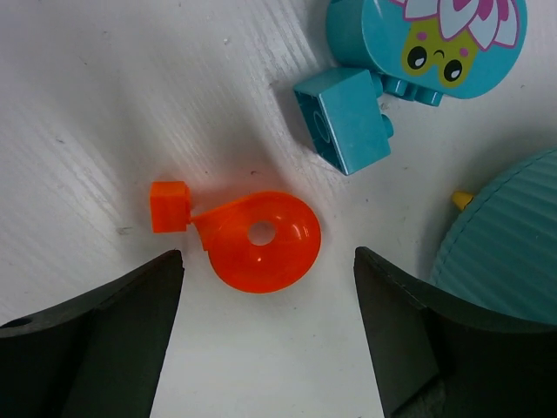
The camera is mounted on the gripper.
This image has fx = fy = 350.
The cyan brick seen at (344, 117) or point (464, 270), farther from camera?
Point (464, 270)
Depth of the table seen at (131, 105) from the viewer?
127 millimetres
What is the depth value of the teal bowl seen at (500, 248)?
135 millimetres
